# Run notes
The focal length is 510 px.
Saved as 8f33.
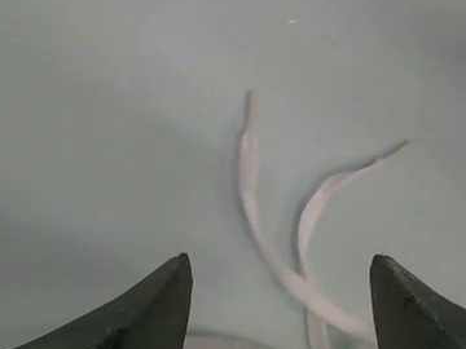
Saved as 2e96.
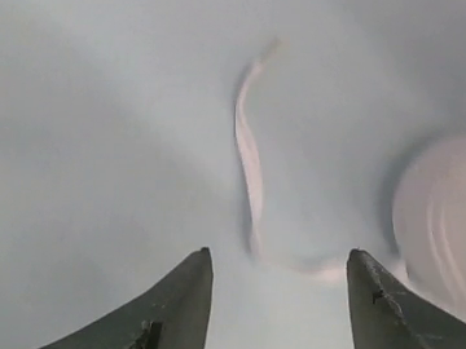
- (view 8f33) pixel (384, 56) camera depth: 244mm
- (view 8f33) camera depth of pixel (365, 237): 249mm
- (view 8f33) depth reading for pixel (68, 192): 223mm
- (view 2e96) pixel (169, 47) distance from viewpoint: 247mm
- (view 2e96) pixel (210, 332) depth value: 234mm
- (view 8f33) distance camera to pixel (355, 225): 248mm
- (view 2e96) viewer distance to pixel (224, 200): 241mm
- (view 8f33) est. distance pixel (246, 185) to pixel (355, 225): 59mm
